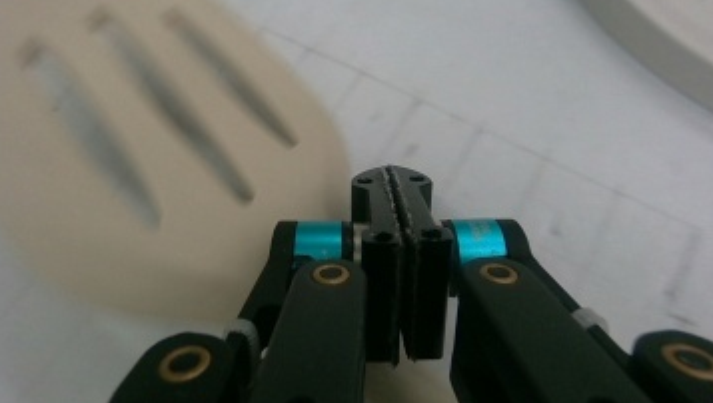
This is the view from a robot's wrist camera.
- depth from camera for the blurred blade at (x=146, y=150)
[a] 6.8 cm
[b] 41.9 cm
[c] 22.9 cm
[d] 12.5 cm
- [d]
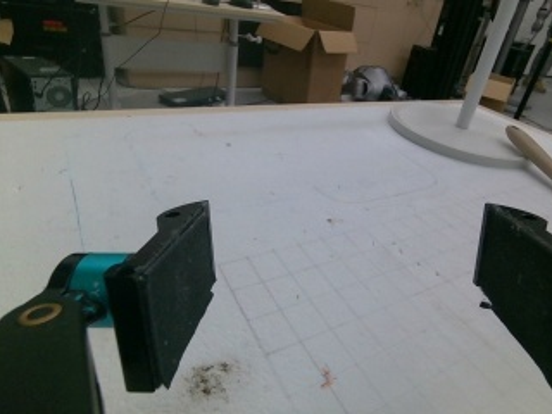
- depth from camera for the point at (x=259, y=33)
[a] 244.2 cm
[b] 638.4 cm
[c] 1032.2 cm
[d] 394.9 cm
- [a]
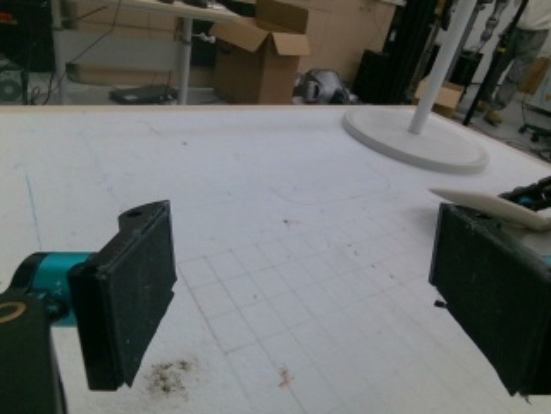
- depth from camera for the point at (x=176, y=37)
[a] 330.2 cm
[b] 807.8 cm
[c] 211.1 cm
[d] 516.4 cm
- [c]
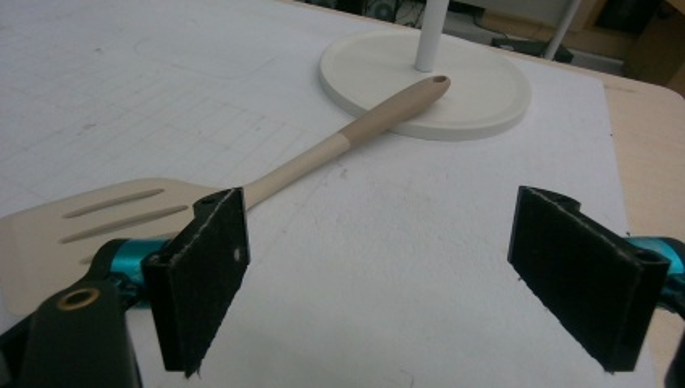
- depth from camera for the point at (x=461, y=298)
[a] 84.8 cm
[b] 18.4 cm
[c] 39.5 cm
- [b]
